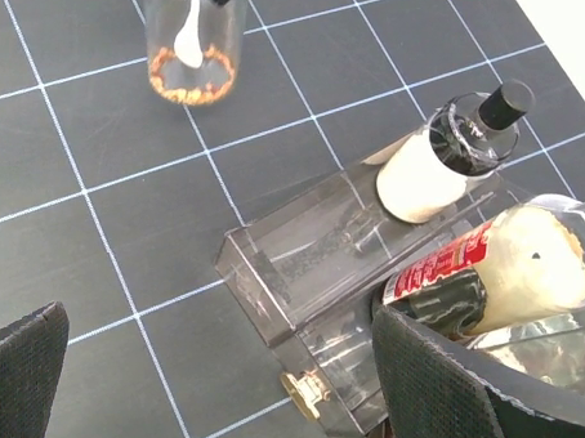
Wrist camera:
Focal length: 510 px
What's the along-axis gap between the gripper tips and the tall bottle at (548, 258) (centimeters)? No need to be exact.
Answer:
8
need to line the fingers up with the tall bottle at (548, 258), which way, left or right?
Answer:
right
